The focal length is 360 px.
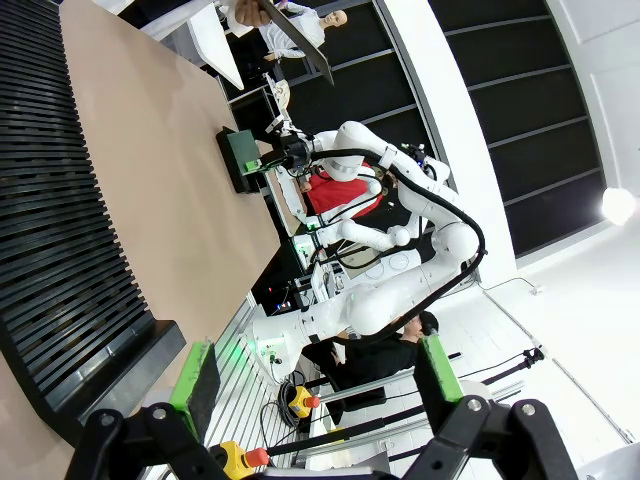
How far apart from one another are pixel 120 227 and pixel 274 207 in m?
1.702

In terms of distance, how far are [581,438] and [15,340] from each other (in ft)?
10.374

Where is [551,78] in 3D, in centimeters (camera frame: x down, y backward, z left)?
(-252.5, -427.8, -350.7)

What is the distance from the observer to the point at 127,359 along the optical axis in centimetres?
27.0

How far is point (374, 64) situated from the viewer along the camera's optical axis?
461.6cm

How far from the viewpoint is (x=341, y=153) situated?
97.9 cm

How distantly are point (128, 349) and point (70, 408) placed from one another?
0.094m

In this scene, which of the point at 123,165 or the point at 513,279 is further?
the point at 513,279

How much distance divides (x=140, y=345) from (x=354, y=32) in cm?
528.5

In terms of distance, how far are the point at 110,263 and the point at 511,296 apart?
198.82 inches

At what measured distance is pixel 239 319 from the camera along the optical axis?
3.127 feet

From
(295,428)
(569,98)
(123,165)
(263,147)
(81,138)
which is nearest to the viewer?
(81,138)

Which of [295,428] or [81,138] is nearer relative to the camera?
[81,138]

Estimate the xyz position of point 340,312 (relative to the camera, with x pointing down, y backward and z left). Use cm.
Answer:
(19.6, -104.7, -6.1)

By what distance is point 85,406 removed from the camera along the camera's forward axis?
0.200 metres

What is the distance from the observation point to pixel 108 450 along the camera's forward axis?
7.9cm

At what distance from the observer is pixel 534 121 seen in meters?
4.503

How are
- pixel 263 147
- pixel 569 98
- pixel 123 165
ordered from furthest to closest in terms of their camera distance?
pixel 569 98
pixel 263 147
pixel 123 165

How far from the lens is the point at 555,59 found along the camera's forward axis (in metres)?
4.177

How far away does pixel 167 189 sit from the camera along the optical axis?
0.528 m

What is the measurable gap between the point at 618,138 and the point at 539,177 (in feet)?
4.861

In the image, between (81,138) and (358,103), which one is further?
(358,103)

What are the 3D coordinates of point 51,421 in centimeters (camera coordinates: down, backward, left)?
(12.5, -18.4, 19.0)
